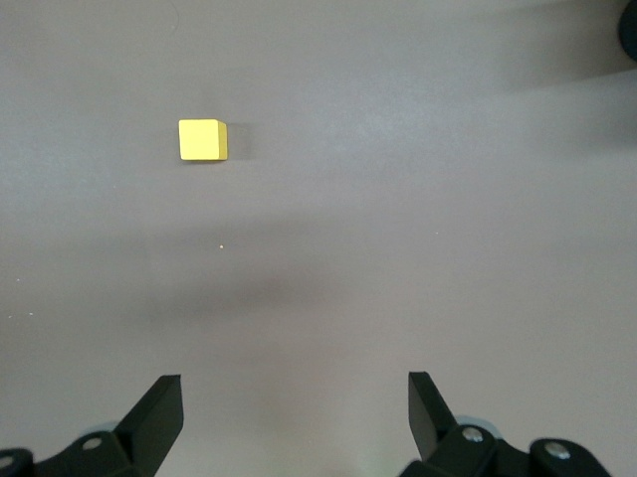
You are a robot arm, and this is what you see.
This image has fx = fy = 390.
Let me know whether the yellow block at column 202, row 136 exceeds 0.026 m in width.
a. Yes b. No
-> a
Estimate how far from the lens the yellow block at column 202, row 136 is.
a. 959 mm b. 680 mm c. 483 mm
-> c
